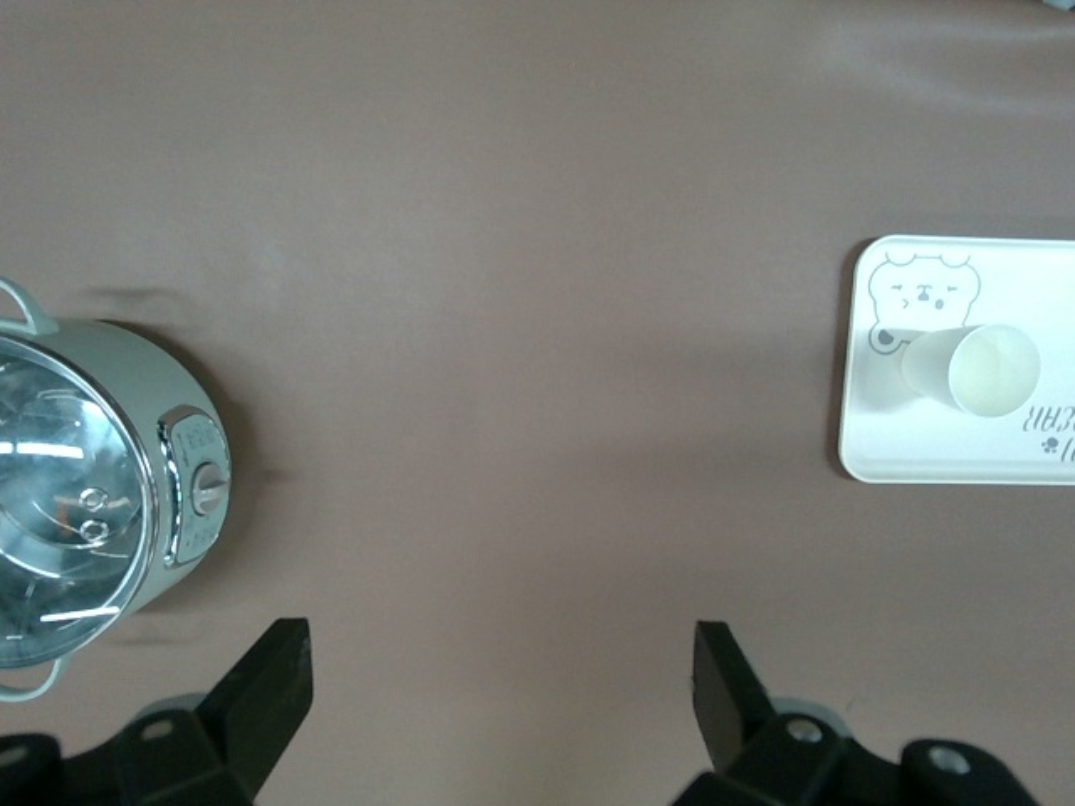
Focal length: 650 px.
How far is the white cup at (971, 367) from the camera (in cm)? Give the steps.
Real span ≈ 7.1 cm
Opposite edges: (971, 326), (971, 413)
Span in pixels = 413 - 326 = 87 px
Distance from the camera = focal length * real span / span in pixels = 650 * 7.1 / 87 = 53.0 cm
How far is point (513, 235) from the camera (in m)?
0.561
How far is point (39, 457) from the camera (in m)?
0.499
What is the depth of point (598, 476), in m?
0.594
